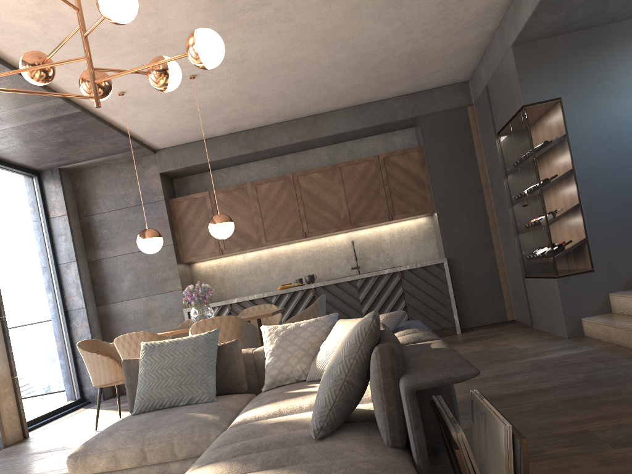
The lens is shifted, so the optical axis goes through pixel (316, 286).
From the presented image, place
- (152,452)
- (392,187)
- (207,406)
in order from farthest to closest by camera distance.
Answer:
(392,187) → (207,406) → (152,452)

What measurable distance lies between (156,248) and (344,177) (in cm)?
290

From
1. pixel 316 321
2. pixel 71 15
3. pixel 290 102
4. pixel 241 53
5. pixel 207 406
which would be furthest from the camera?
pixel 290 102

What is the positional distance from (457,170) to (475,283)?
142cm

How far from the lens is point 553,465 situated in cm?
228

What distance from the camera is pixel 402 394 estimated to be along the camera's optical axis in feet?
5.73

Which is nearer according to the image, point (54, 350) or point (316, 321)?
point (316, 321)

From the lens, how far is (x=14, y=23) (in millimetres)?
3693

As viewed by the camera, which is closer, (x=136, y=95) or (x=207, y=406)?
(x=207, y=406)

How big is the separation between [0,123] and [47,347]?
2.60 m

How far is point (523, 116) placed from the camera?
511 centimetres

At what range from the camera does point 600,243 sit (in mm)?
4996

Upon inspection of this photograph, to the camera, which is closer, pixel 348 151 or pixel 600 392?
pixel 600 392

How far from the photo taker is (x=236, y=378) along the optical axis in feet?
11.1

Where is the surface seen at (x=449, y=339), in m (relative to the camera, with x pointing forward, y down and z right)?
(6.41, 0.62, 1.57)

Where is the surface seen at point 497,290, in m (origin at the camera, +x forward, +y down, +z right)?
(6.74, 0.04, 2.25)

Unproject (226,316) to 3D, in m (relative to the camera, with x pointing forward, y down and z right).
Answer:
(4.24, 0.23, -0.70)

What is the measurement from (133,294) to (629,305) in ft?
18.6

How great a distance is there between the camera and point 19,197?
646 cm

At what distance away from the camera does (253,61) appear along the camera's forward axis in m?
5.01

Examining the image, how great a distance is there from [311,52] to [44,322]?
4348 millimetres

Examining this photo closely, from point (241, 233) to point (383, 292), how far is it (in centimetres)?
201

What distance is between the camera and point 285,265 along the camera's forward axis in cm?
748
